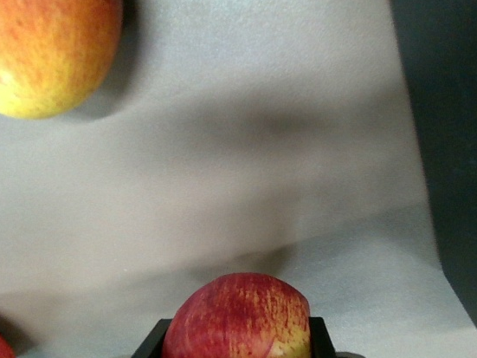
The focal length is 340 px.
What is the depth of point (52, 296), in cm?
19.7
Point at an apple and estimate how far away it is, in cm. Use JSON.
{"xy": [237, 352], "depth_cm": 12.3}
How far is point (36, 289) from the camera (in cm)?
19.5
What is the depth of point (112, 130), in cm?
15.4
